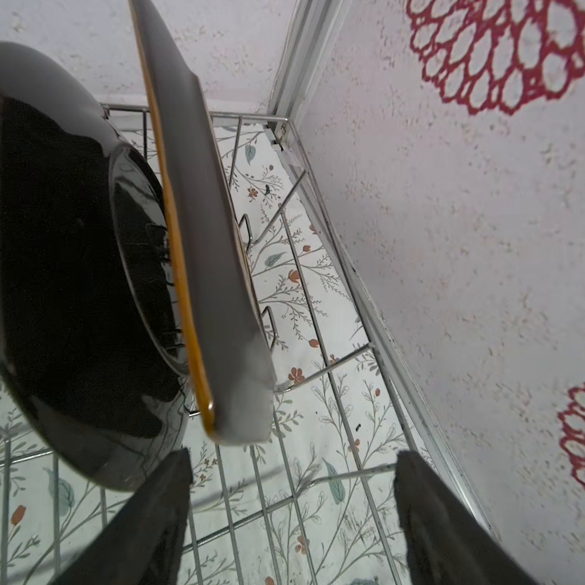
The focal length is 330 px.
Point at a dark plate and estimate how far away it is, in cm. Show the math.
Position in the image: (47, 177)
Edges: (33, 50), (92, 479)
Size in pixels = √((92 - 33)² + (479 - 50)²) = 433 px
True size ≈ 17.3 cm
Depth = focal length · true size / size in pixels = 330 · 17.3 / 433 = 13.2 cm
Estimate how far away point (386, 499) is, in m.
0.30
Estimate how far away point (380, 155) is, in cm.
39.7
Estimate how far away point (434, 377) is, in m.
0.41
